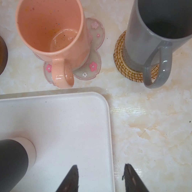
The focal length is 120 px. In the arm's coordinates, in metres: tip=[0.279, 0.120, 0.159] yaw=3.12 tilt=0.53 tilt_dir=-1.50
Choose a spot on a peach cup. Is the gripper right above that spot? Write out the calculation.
Peach cup: at (52, 33)
Going straight down, the gripper lands at: (103, 134)
Error right in the image: about -0.097 m
Error up in the image: about 0.182 m
Image right, in the arm's axes = (cos(yaw), sin(yaw)) = (cos(3.12), sin(3.12)) = (-1.000, 0.022)
Image up, in the arm's axes = (-sin(yaw), cos(yaw)) = (-0.022, -1.000)
Move = error right * image right + error up * image up = -0.097 * (-1.000, 0.022) + 0.182 * (-0.022, -1.000) = (0.093, -0.184) m
New position = tip + move = (0.279, 0.120) + (0.093, -0.184) = (0.372, -0.064) m
Length of the move = sqrt(0.093^2 + (-0.184)^2) = 0.206 m
Lined up (within 0.02 m)? 0.206 >= 0.02, so no
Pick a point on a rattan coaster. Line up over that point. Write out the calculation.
Rattan coaster: at (121, 56)
Going straight down, the gripper lands at: (103, 134)
Error right in the image: about 0.036 m
Error up in the image: about 0.147 m
Image right, in the arm's axes = (cos(yaw), sin(yaw)) = (cos(3.12), sin(3.12)) = (-1.000, 0.022)
Image up, in the arm's axes = (-sin(yaw), cos(yaw)) = (-0.022, -1.000)
Move = error right * image right + error up * image up = 0.036 * (-1.000, 0.022) + 0.147 * (-0.022, -1.000) = (-0.039, -0.146) m
New position = tip + move = (0.279, 0.120) + (-0.039, -0.146) = (0.240, -0.026) m
Length of the move = sqrt((-0.039)^2 + (-0.146)^2) = 0.151 m
Lined up already (within 0.02 m)? 0.151 >= 0.02, so no
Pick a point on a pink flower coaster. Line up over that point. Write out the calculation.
Pink flower coaster: at (93, 61)
Going straight down, the gripper lands at: (103, 134)
Error right in the image: about -0.020 m
Error up in the image: about 0.139 m
Image right, in the arm's axes = (cos(yaw), sin(yaw)) = (cos(3.12), sin(3.12)) = (-1.000, 0.022)
Image up, in the arm's axes = (-sin(yaw), cos(yaw)) = (-0.022, -1.000)
Move = error right * image right + error up * image up = -0.020 * (-1.000, 0.022) + 0.139 * (-0.022, -1.000) = (0.017, -0.139) m
New position = tip + move = (0.279, 0.120) + (0.017, -0.139) = (0.296, -0.019) m
Length of the move = sqrt(0.017^2 + (-0.139)^2) = 0.140 m
Lined up already (within 0.02 m)? 0.140 >= 0.02, so no
